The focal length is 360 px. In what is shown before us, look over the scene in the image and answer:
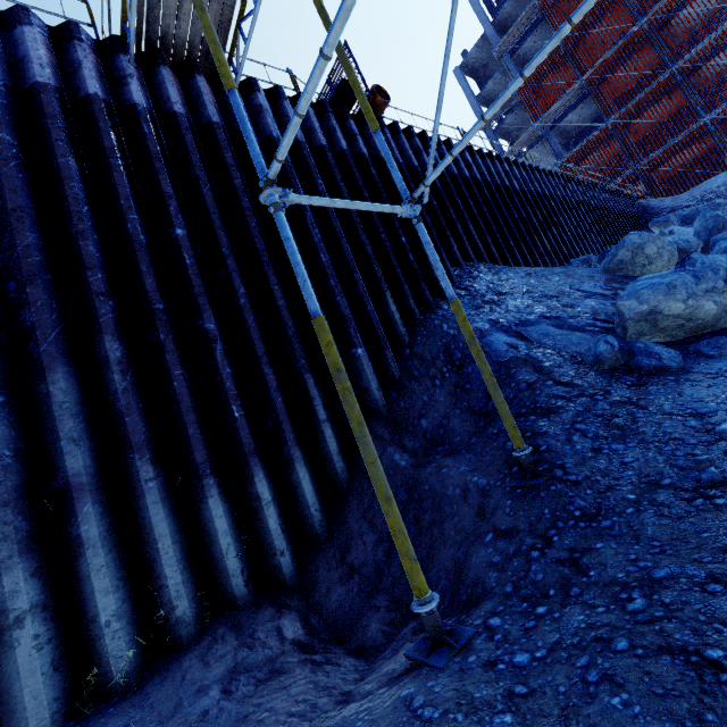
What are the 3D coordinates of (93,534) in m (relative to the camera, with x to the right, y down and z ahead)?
(-2.31, 1.47, 3.12)

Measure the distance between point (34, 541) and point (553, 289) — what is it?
779cm

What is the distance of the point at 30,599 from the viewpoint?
2801 mm

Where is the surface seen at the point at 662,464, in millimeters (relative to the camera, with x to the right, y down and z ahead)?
(2142, 719, 2602)

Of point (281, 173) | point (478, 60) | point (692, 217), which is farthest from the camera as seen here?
point (478, 60)

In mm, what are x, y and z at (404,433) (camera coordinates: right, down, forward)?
(565, 951, 4949)

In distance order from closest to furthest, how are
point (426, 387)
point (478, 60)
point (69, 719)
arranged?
point (69, 719)
point (426, 387)
point (478, 60)

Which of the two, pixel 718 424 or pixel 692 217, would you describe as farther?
pixel 692 217

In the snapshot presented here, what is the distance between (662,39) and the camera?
76.4 ft

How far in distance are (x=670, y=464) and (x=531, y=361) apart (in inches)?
89.7

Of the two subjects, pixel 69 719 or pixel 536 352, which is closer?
pixel 69 719

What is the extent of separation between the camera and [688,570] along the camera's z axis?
1733 millimetres

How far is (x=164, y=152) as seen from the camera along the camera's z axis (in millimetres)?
4934

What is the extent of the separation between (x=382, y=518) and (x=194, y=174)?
5103 millimetres

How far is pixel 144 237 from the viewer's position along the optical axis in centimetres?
432

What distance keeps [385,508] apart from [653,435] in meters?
2.35

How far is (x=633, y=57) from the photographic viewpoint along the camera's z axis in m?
24.5

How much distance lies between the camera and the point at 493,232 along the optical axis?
9.18m

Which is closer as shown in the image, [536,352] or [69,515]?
[69,515]

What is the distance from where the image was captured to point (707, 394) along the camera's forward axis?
324 centimetres

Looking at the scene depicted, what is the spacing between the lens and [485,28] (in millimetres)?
33438

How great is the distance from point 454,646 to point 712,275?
4709mm

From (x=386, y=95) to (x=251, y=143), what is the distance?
7.05 m
